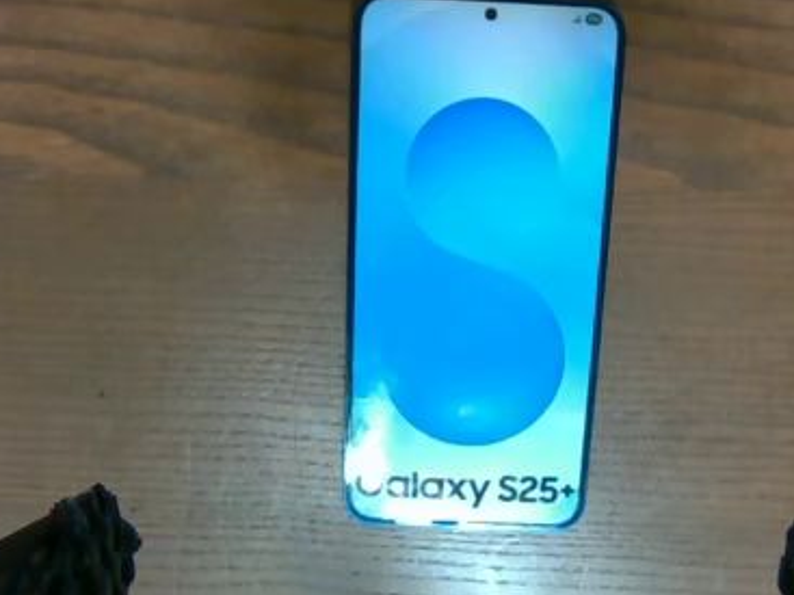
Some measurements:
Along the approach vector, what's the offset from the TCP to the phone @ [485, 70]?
Roughly 13.1 centimetres.
